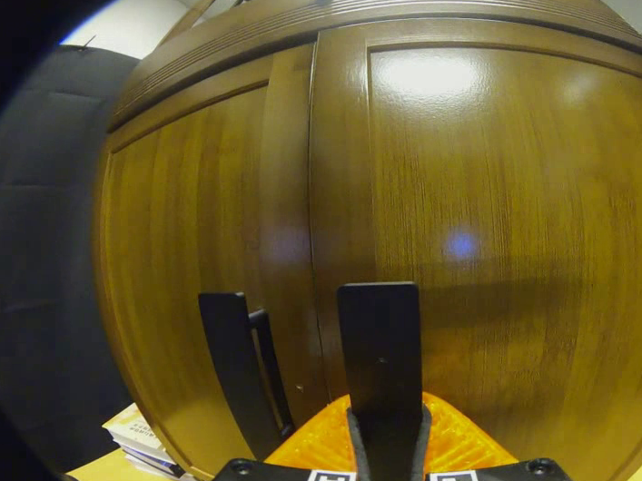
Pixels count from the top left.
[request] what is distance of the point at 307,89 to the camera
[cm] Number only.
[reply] 16.0
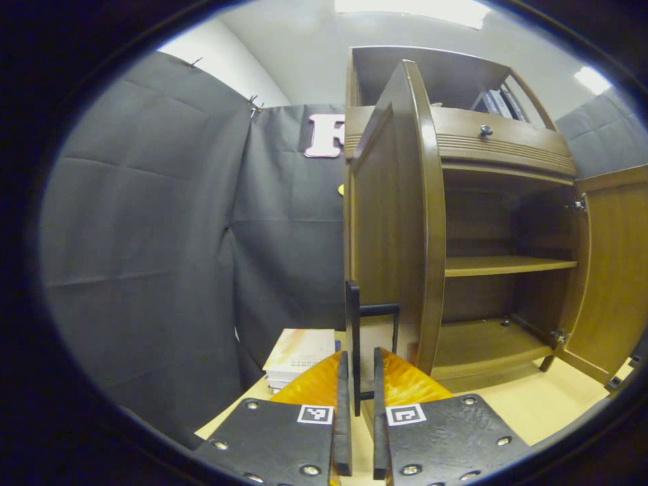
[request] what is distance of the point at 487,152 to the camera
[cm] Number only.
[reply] 31.8
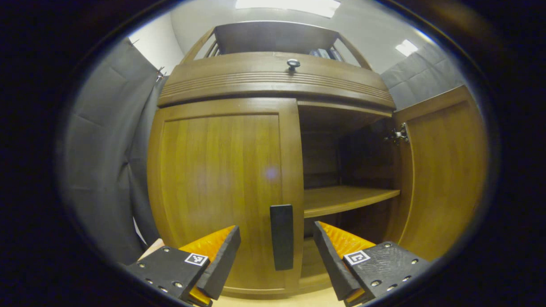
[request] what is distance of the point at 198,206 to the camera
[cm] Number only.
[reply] 20.6
